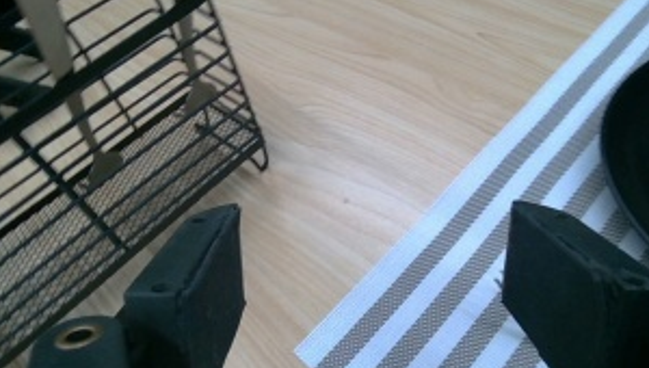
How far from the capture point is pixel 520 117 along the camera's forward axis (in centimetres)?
30.7

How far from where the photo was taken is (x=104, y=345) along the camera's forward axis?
2.37 inches

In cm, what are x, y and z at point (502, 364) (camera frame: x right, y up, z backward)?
(8.5, -8.5, -21.6)

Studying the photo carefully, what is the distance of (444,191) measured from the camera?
281mm

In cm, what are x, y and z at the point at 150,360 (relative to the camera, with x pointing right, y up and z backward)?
(-2.5, -2.5, -6.7)

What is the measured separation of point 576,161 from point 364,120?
0.137 meters

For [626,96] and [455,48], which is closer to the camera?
[626,96]

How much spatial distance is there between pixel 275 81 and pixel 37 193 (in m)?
0.187

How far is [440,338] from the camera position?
0.751 ft

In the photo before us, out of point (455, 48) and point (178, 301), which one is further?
point (455, 48)

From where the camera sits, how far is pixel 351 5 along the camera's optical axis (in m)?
0.418

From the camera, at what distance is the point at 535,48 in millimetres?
345

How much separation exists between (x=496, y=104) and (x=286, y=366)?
21.6 centimetres

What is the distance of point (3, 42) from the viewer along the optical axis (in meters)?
0.429

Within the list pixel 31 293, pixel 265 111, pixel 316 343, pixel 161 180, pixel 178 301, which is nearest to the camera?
pixel 178 301

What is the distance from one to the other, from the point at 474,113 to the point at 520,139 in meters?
0.036

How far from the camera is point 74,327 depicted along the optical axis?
64mm

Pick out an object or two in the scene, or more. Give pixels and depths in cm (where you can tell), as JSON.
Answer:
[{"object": "black wire basket", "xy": [42, 193]}, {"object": "striped placemat", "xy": [485, 237], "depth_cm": 25.9}]
